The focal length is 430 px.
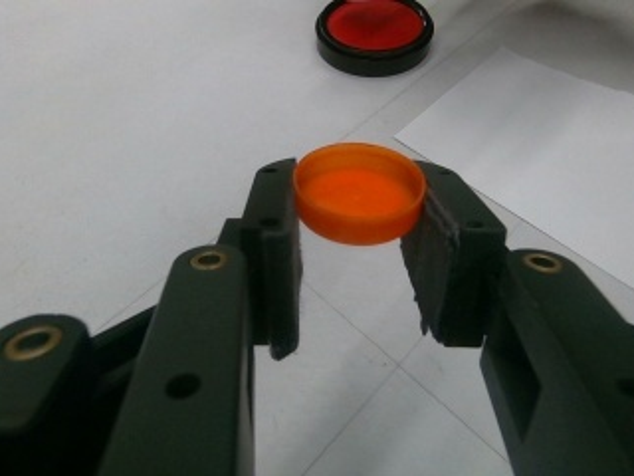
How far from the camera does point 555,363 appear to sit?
2.36 inches

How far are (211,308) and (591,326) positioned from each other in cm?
5.7

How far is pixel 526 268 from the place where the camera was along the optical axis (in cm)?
7.6

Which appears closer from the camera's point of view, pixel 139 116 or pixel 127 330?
pixel 127 330

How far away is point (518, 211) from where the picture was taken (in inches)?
7.50

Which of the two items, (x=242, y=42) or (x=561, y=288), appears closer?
(x=561, y=288)

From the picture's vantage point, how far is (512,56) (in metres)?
0.25

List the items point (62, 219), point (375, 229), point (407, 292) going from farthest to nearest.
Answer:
point (62, 219)
point (407, 292)
point (375, 229)

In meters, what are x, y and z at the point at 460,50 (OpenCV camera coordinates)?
(0.086, -0.112, 0.255)

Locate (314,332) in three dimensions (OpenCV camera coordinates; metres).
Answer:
(-0.001, 0.036, 0.164)

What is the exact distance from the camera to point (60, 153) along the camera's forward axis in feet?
0.72

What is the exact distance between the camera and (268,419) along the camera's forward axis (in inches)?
5.80

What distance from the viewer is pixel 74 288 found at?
0.581 feet

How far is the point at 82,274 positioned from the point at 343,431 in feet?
0.41

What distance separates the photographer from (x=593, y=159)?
0.672 feet

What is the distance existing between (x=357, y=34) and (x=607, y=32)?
155 millimetres

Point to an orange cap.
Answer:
[359,191]
